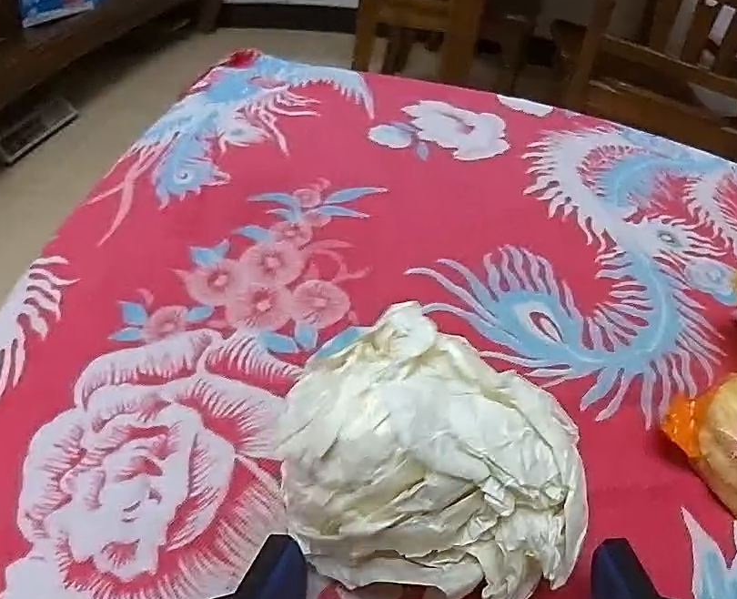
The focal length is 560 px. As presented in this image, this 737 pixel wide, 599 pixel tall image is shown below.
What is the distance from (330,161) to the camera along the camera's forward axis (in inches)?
10.26

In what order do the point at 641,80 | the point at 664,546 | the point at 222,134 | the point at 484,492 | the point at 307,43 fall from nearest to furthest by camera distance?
the point at 484,492 < the point at 664,546 < the point at 222,134 < the point at 641,80 < the point at 307,43

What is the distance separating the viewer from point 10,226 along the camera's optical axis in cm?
120.1

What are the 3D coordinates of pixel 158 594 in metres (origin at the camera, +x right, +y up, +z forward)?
(-0.052, -0.065, 0.111)

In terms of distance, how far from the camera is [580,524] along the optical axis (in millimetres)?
99

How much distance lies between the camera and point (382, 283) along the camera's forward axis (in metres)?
0.196

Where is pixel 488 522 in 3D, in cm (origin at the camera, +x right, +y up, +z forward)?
(2.1, -4.0, 9.3)

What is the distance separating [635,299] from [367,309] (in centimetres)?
10.6

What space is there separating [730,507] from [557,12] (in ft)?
7.062

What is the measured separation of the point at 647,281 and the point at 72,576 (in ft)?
0.748

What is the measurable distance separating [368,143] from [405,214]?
0.066 metres

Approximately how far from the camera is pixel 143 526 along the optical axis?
123mm

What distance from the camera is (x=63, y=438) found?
142 millimetres

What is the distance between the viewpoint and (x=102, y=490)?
0.130 metres

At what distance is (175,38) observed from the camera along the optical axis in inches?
88.83

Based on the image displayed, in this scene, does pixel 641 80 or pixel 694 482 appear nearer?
pixel 694 482

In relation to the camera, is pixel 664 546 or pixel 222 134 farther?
pixel 222 134

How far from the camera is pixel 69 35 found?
1447 millimetres

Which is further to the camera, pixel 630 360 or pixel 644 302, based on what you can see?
pixel 644 302

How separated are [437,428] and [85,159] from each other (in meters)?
1.625

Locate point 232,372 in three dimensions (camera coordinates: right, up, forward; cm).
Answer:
(-4.1, -2.1, 16.2)

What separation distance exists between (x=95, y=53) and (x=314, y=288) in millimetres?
2444

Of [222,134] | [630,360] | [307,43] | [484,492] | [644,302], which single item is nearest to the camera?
[484,492]
